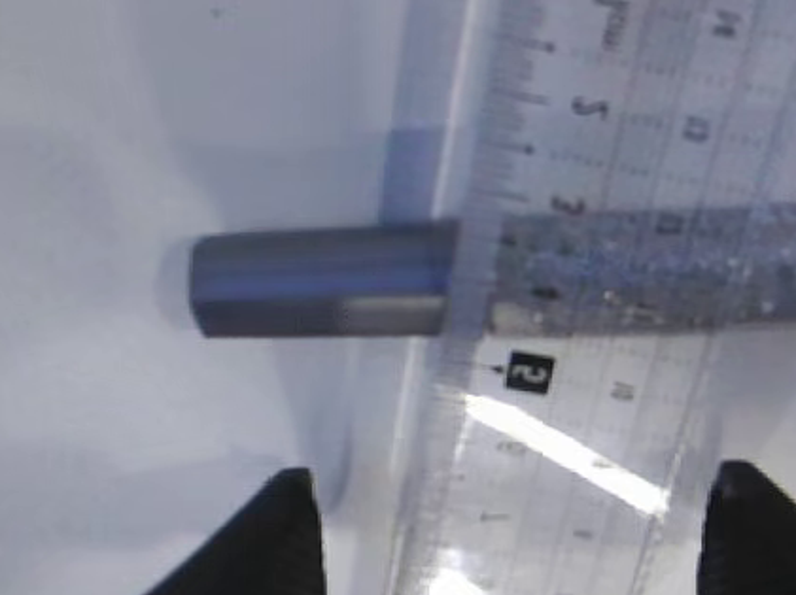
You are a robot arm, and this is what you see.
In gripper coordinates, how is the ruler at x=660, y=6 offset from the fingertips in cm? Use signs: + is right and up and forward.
1.4, 6.2, -1.1
